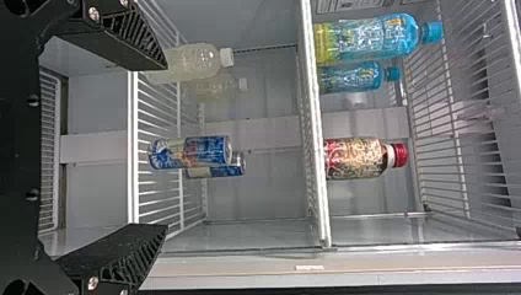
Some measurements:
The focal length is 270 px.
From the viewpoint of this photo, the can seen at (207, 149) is 0.446 m away.
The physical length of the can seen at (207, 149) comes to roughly 0.078 m.
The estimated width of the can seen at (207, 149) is 0.048 m.
